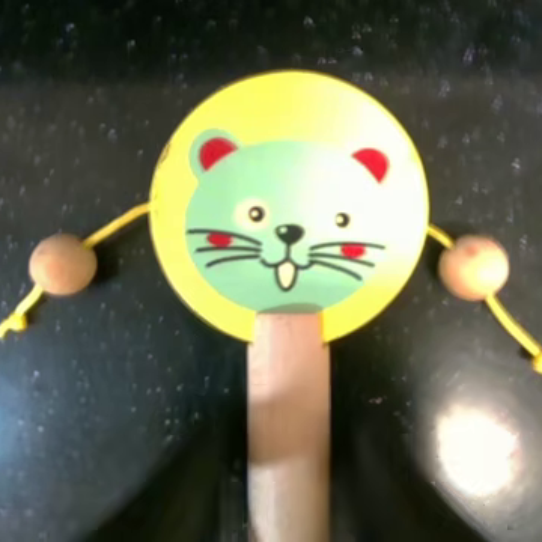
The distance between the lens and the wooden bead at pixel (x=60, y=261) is 9.2 cm.
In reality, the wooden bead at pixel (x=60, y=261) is 1.2 cm wide.
